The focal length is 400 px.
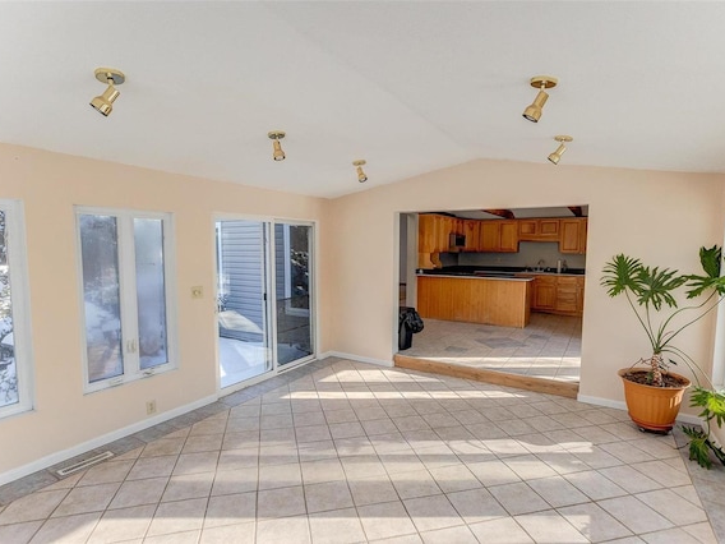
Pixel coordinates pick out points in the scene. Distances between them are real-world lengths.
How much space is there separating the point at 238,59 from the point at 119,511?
2.65 metres

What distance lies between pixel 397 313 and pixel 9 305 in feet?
12.7

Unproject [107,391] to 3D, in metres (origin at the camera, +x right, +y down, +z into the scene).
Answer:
(-2.06, 0.96, 3.29)

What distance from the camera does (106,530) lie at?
2.27 meters

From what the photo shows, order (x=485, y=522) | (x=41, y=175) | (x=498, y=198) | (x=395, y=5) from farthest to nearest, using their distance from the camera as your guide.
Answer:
(x=498, y=198) > (x=41, y=175) > (x=485, y=522) > (x=395, y=5)

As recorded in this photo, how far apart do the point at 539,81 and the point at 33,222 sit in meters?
3.30

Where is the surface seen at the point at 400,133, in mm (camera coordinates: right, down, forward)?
(312, -1138, 3302)

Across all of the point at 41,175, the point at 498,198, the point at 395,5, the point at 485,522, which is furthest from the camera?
the point at 498,198

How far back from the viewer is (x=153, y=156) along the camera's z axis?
325cm

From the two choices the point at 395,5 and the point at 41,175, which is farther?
the point at 41,175

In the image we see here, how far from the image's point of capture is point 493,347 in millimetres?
5743

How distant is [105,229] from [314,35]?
8.24 ft

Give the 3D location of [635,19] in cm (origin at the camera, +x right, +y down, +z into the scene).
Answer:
(94, -87, 138)

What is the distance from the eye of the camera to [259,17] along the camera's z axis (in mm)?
1658

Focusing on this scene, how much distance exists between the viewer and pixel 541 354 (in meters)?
5.41

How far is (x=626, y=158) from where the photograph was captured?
3.42 m

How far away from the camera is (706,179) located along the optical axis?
3464mm

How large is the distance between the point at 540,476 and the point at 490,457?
1.20 feet

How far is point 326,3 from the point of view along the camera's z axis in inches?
61.1

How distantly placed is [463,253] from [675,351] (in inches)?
239

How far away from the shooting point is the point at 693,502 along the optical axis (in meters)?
2.46

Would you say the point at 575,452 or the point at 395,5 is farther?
the point at 575,452

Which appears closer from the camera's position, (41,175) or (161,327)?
(41,175)
